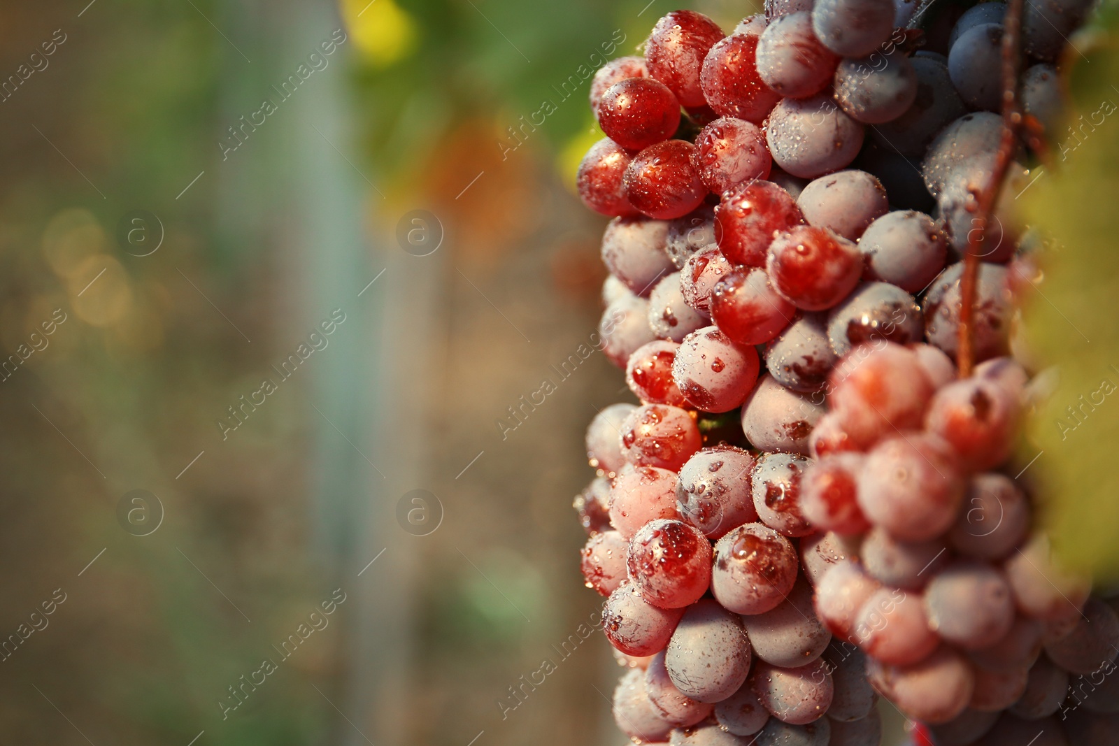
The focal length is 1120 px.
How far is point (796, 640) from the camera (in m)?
0.185
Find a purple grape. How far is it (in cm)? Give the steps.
Position in the image: (708, 654)
Edges: (706, 701), (710, 600)
Span in pixels = sqrt((710 - 706)**2 + (701 - 600)**2) = 101 px
Physical span ~ 1.7 cm
Depth = focal length * physical span / span in pixels = 1120 * 1.7 / 101 = 18.9 cm
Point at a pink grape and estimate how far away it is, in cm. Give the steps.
Position in the image: (927, 686)
Edges: (871, 682), (973, 688)
Span in pixels = sqrt((973 - 871)**2 + (688 - 682)**2) = 102 px
Physical span ~ 1.4 cm
Depth = focal length * physical span / span in pixels = 1120 * 1.4 / 102 = 15.4 cm
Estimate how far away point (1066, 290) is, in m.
0.137
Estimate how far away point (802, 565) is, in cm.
18.8
